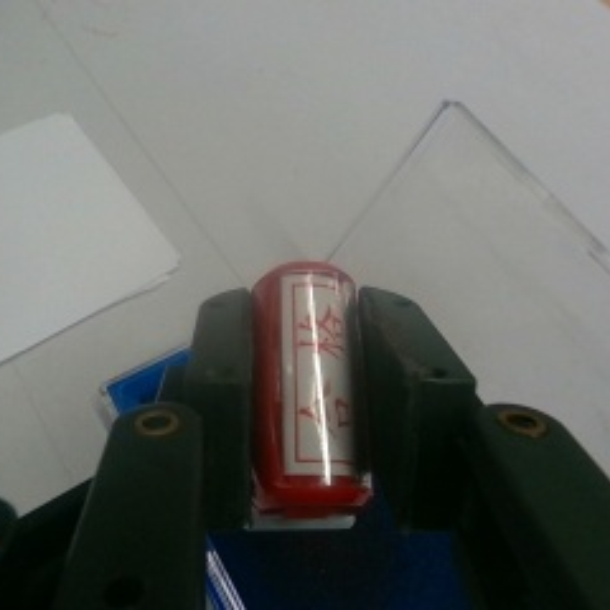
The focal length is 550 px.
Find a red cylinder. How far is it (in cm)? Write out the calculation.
Location: (311, 474)
Edges: (309, 262), (312, 516)
Span in the image = sqrt((312 - 309)^2 + (516 - 262)^2) = 254 px
Physical span ≈ 4.2 cm
Distance from the camera = focal length * physical span / span in the image = 550 * 4.2 / 254 = 9.1 cm
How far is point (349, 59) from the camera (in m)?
0.29
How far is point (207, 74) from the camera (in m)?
0.28
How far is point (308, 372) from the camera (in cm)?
8.9
